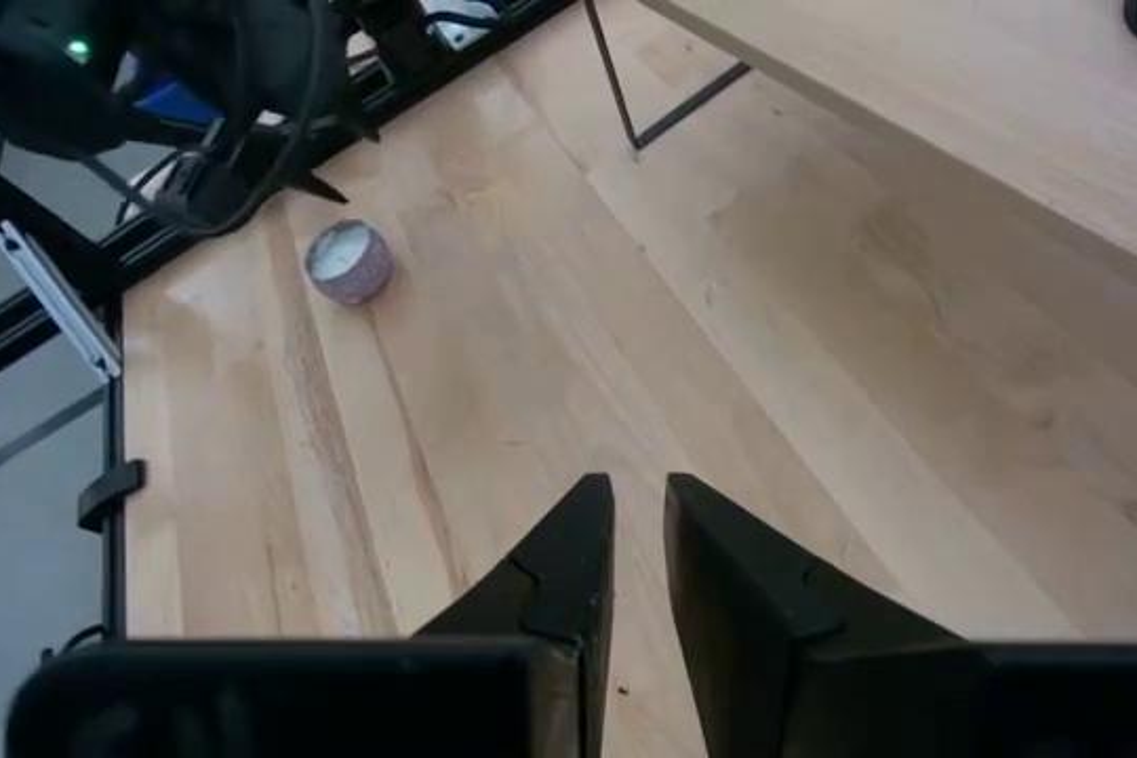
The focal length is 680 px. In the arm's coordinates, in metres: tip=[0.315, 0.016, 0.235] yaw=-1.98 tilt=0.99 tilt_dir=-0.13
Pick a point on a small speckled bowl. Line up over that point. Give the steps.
Small speckled bowl: pixel (350, 264)
Going straight down, the gripper lands at: (806, 699)
Offset right in the image ≈ -0.260 m
Offset up in the image ≈ 0.295 m
Image right, in the arm's axes = (cos(yaw), sin(yaw)) = (cos(-1.98), sin(-1.98)) = (-0.398, -0.917)
Image up, in the arm's axes = (-sin(yaw), cos(yaw)) = (0.917, -0.398)
Move = offset right · image right + offset up · image up = -0.260 · (-0.398, -0.917) + 0.295 · (0.917, -0.398) = (0.374, 0.121) m
Goal = tip + move = (0.315, 0.016) + (0.374, 0.121) = (0.689, 0.137) m
Distance to move = √(0.374² + 0.121²) = 0.393 m
Lined up already (within 0.02 m)? 0.393 ≥ 0.02, so no
